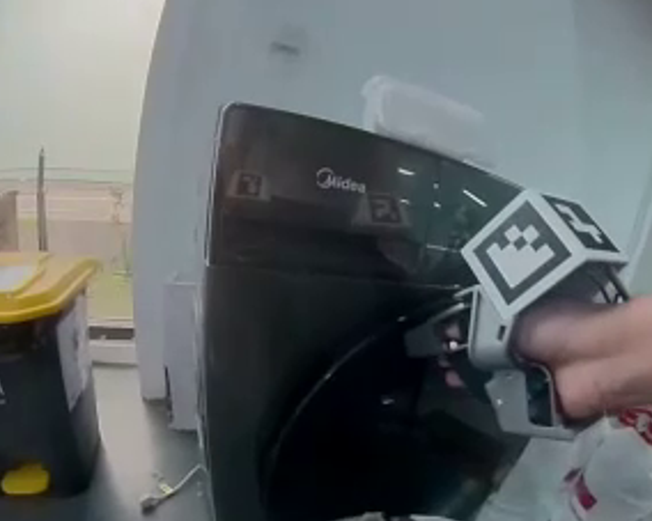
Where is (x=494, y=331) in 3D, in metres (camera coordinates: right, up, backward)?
(0.110, -0.043, -0.207)

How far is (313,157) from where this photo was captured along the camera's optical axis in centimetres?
30.7

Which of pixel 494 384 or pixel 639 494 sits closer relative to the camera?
pixel 494 384

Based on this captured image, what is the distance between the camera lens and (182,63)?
1.00 m

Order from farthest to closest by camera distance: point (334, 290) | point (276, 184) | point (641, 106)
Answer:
point (641, 106) > point (334, 290) > point (276, 184)

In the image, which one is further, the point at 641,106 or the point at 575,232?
the point at 641,106

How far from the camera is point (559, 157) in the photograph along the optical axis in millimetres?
1341

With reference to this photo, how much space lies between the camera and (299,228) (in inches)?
12.43

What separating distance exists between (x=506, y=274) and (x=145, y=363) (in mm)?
1271

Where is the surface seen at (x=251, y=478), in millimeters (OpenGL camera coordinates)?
(-99, -253, -362)

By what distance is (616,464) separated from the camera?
0.67 m

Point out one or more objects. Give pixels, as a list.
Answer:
- yellow-lidded bin [1,375]

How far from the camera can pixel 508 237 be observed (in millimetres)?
207

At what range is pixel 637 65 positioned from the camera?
52.68 inches

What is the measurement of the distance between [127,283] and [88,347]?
0.52 metres

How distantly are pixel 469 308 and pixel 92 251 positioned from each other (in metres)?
1.51

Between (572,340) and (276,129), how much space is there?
0.884 ft

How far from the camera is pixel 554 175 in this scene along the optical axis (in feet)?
4.45
